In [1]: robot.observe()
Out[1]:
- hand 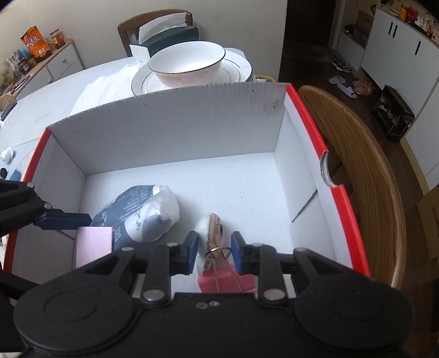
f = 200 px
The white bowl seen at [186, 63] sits 291 mm from the camera.
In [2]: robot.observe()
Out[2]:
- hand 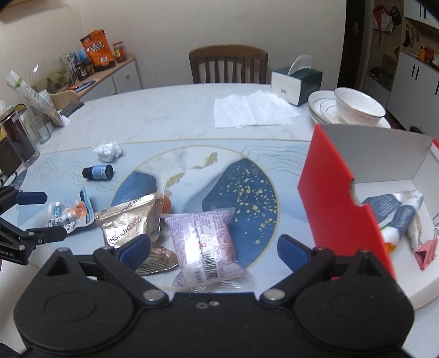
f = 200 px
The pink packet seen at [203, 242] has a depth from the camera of 196 mm.
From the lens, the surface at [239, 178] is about 308 mm away.
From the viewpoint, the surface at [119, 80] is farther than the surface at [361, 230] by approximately 803 mm.
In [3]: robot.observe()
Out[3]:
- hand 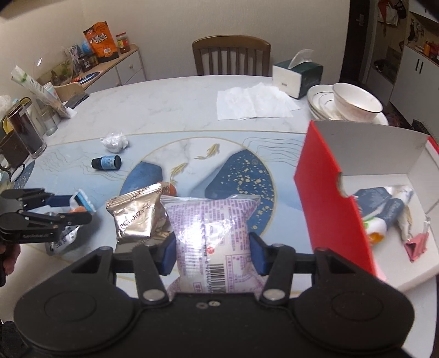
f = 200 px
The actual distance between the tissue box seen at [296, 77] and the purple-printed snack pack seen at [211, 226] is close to 458 mm.
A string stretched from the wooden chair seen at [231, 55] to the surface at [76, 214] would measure 1198 mm.
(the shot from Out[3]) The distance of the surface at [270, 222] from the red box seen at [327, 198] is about 90 mm.
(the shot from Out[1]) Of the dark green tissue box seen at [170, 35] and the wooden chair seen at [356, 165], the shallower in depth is the wooden chair.
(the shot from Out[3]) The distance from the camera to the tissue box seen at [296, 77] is 419 mm.
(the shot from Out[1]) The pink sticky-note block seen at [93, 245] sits 155 mm from the camera.
